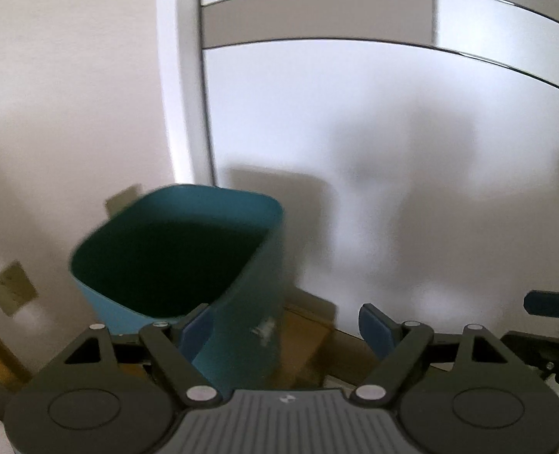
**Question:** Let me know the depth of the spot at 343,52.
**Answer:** ~0.371 m.

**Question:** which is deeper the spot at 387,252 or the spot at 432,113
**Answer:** The spot at 387,252.

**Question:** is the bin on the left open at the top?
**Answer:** yes, the bin's top is open.

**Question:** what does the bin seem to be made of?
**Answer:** it looks like it's made of plastic.

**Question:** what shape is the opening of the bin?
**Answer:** a rectangle with rounded corners

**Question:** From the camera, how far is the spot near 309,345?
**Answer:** ~0.505 m.

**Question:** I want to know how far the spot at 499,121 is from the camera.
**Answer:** ~0.297 m.

